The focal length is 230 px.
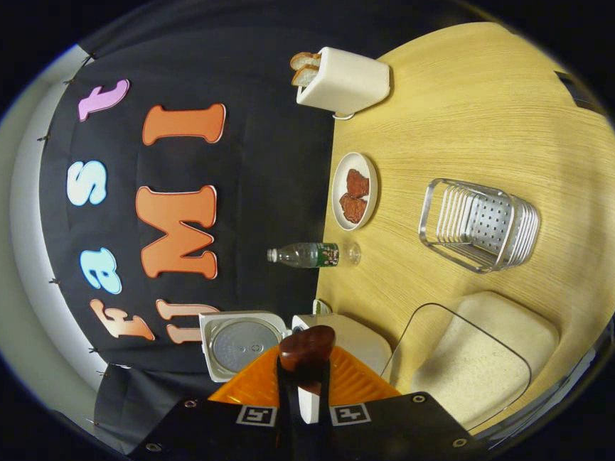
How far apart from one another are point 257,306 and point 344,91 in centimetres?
83.8

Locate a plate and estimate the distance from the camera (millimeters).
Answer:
(354,163), 527 millimeters

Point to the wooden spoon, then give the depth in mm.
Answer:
(306, 347), 99 mm

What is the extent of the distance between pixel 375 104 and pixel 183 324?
1.055 meters

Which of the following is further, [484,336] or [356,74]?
[356,74]

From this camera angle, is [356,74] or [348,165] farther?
[348,165]

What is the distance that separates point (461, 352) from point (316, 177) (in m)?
0.671

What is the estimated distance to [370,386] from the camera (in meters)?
0.079

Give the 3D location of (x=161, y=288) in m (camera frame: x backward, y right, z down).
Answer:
(-0.700, -0.544, 0.238)

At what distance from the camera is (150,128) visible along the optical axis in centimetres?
53.4

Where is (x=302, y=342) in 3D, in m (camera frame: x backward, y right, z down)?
(-0.103, -0.002, 0.064)

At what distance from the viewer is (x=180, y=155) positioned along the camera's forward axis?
59.7 centimetres

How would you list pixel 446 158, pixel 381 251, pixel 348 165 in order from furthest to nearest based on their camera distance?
1. pixel 348 165
2. pixel 381 251
3. pixel 446 158

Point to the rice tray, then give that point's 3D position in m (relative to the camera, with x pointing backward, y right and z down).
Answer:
(469, 359), at (-0.175, 0.192, 0.165)

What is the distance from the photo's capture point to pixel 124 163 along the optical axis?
1.781 feet

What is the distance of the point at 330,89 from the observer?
1.183 ft

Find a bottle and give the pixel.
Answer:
[306, 254]

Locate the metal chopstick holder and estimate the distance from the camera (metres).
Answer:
[480,224], 0.211 metres

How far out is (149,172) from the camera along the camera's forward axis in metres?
0.582

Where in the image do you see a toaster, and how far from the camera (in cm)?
(345, 82), 33.4 cm

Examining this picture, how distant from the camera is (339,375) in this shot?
3.61 inches

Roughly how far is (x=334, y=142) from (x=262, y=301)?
698 millimetres

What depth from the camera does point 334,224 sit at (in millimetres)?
701
